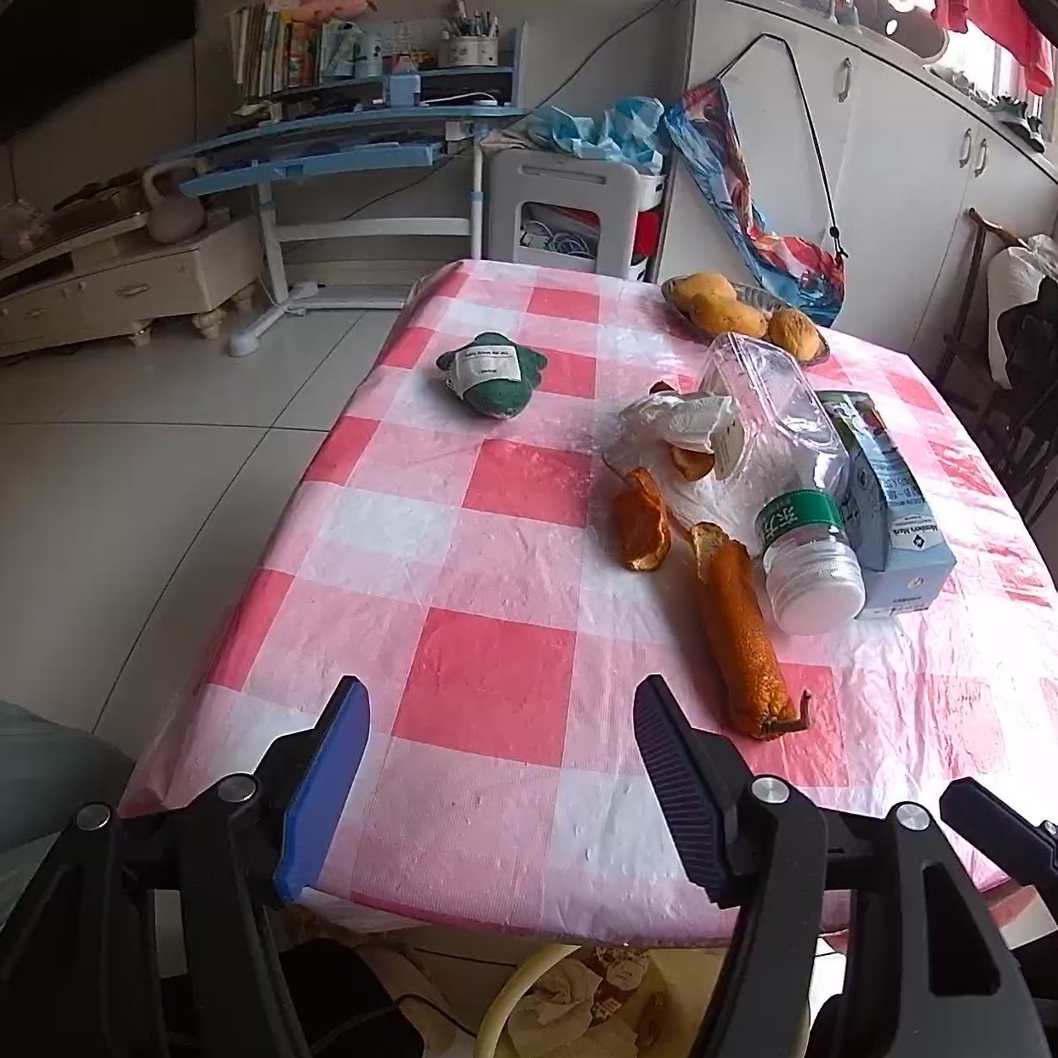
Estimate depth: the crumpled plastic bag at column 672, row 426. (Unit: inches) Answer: 8.7 in
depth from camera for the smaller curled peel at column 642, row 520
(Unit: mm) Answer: 208 mm
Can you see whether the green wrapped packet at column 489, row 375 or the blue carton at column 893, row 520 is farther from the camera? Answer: The green wrapped packet
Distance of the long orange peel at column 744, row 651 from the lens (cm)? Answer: 16.9 cm
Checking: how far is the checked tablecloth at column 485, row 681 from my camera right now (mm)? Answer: 176 mm
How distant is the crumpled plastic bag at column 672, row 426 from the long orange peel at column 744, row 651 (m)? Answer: 0.105 m
